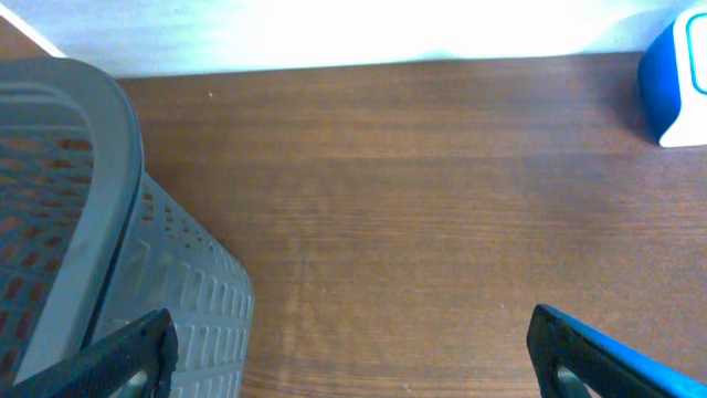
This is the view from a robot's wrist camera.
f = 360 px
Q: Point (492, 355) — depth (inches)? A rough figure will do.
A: 14 inches
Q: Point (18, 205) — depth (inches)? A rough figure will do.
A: 12 inches
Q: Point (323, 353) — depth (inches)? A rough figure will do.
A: 15 inches
